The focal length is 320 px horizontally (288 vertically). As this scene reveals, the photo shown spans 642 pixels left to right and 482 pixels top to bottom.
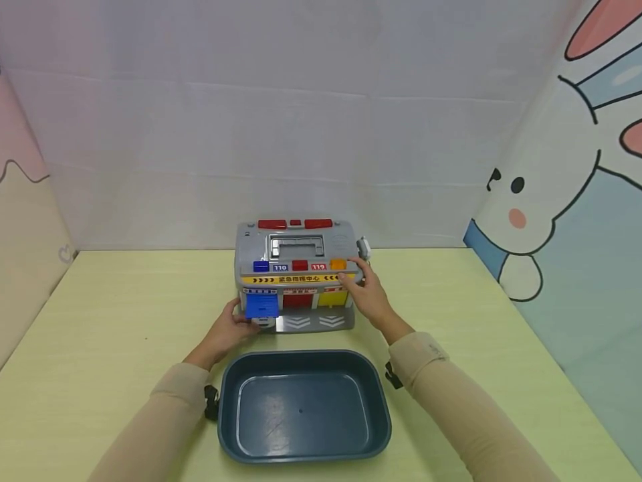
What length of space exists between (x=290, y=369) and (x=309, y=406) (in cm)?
6.8

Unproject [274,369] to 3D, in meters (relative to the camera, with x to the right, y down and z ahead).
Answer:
(-0.079, 0.238, 0.529)

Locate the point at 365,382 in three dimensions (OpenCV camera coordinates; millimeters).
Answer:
(71, 258, 536)

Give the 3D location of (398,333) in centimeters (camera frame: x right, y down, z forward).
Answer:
(11.7, 15.7, 50.6)

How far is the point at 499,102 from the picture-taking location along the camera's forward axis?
67.3 cm

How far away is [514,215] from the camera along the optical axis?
727mm

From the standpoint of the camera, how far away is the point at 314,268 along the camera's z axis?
1.919 feet

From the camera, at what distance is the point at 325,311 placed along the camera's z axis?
645 millimetres

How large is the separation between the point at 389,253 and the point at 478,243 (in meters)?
0.208

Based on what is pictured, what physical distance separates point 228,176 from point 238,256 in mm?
211

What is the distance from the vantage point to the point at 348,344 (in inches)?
24.11

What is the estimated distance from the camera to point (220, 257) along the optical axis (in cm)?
76.6

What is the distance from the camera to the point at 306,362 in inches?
20.98

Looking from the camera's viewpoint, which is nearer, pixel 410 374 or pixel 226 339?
pixel 410 374

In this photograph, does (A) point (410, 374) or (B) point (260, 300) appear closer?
(A) point (410, 374)

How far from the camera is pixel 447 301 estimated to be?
2.449 ft

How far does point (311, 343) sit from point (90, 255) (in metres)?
0.564

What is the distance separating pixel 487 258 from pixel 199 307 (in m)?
0.677

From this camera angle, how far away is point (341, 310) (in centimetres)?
65.2

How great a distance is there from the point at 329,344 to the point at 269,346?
112 millimetres
